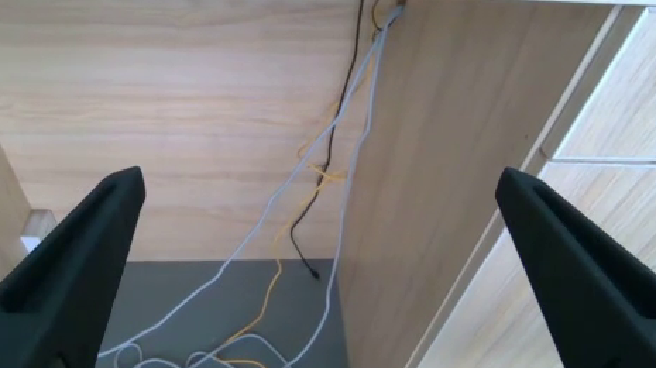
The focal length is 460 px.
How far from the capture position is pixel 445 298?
590 mm

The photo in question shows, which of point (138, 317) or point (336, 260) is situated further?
point (336, 260)

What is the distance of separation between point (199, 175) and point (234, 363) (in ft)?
1.445

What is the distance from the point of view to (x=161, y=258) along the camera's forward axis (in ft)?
4.024

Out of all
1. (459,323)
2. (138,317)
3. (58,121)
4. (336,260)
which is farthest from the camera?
(336,260)

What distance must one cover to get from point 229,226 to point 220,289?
16.9 centimetres

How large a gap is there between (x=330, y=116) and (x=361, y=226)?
23.9 centimetres

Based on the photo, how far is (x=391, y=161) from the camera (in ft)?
2.680

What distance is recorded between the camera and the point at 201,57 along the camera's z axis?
2.793 ft

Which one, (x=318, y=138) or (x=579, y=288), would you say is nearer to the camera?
(x=579, y=288)

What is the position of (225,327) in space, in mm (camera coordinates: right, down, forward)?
(-250, 351, 1122)

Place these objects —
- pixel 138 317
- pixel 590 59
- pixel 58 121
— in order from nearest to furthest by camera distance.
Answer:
pixel 590 59 < pixel 58 121 < pixel 138 317

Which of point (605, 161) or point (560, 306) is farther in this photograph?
point (605, 161)

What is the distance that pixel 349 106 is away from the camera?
948mm

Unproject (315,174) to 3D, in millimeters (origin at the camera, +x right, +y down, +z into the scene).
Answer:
(-30, -20, 1070)

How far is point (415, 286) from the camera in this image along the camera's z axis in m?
0.696

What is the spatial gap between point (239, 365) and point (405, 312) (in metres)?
0.515

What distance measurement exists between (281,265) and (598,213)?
2.971 ft

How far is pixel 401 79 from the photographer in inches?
30.41

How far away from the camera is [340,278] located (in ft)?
3.921

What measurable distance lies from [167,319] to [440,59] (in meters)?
0.875

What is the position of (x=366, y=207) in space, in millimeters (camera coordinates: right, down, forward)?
(76, 51, 969)

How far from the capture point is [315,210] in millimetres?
1148
